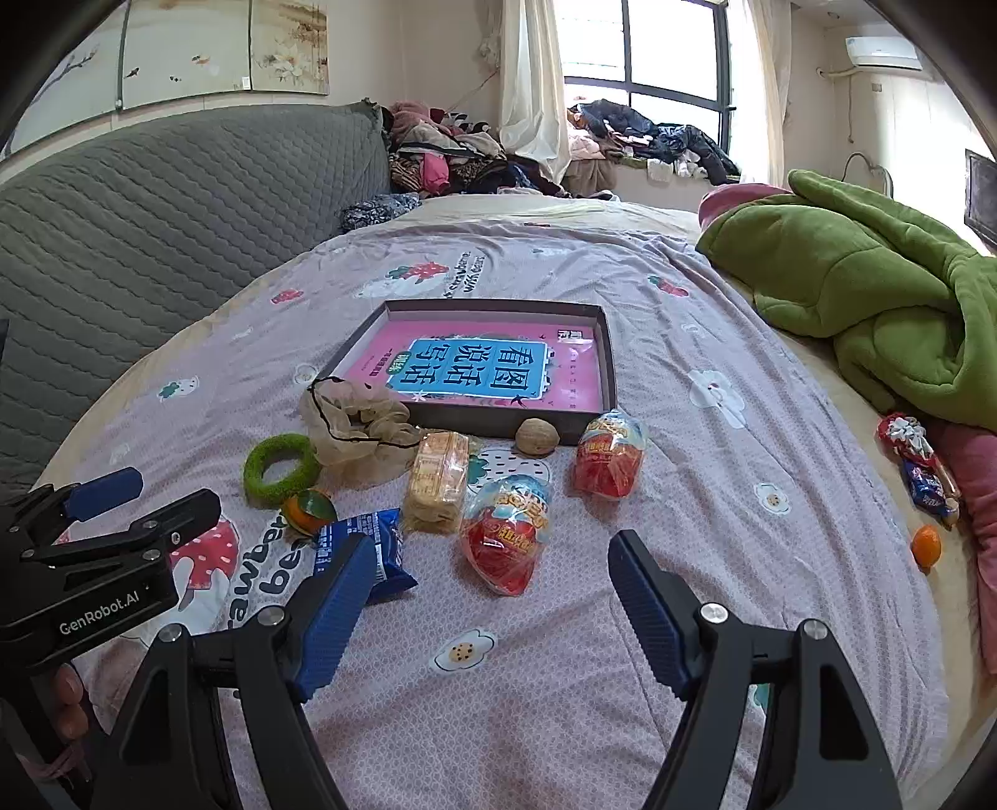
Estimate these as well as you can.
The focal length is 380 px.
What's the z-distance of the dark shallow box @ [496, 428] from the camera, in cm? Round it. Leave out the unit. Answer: 33
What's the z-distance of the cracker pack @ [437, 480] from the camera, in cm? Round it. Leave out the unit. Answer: 25
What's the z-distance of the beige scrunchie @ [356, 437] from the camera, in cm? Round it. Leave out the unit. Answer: 29
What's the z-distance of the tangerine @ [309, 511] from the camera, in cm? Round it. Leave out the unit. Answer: 25
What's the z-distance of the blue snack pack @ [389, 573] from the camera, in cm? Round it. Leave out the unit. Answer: 20
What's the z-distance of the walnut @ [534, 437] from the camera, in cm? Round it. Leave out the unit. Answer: 30
